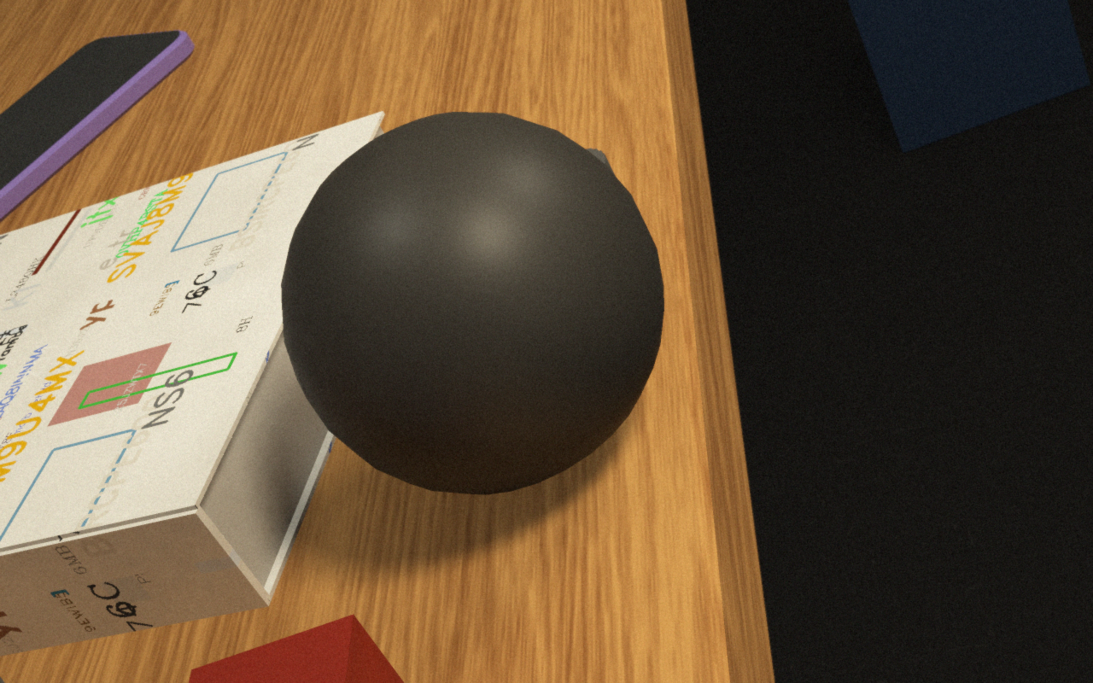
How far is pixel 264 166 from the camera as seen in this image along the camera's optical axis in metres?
0.380

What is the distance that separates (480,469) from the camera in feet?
0.833

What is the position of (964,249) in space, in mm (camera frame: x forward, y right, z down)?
(1768, 476, -105)

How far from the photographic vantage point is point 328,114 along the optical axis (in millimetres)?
460

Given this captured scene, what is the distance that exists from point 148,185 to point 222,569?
0.224 metres

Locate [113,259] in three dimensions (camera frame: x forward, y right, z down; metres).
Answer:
(0.375, -0.105, -0.020)

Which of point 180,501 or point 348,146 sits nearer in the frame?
point 180,501

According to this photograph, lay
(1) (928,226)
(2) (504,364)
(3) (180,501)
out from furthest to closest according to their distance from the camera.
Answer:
(1) (928,226)
(3) (180,501)
(2) (504,364)

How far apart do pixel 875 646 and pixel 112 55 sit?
1006 millimetres

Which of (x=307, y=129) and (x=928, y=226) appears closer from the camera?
(x=307, y=129)

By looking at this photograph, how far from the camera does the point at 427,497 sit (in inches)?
11.53

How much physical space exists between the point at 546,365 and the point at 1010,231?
1.608m

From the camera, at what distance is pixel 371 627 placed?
0.271m

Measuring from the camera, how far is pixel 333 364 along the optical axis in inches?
9.81

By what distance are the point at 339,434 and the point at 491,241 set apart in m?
0.046

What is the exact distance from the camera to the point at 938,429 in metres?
1.564

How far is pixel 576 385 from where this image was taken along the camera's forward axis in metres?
0.248
